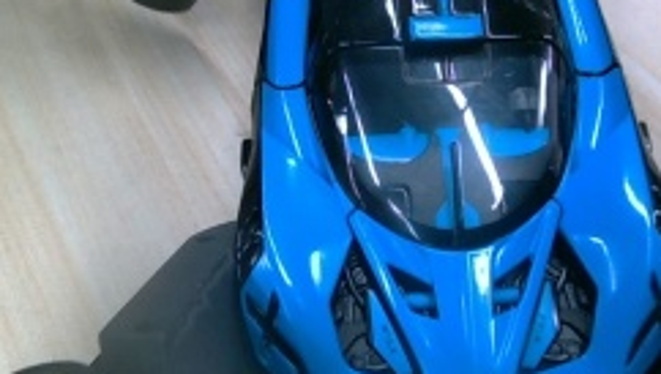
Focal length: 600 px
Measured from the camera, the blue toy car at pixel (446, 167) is eight centimetres away.
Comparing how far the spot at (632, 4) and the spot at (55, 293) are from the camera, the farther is the spot at (632, 4).
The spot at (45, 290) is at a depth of twelve centimetres.
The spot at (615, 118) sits eight centimetres from the camera.
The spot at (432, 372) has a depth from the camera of seven centimetres.
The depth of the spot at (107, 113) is fourteen centimetres.
